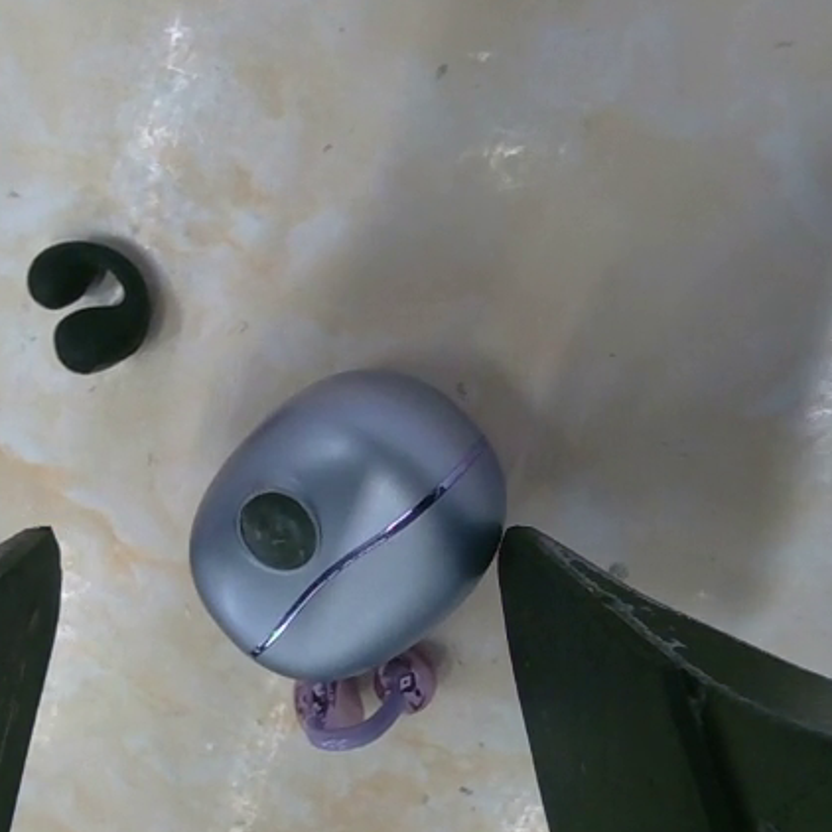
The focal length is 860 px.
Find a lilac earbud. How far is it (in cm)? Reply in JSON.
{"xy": [334, 720], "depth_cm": 17.3}
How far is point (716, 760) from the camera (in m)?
0.075
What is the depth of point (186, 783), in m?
0.218
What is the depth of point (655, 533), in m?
0.151
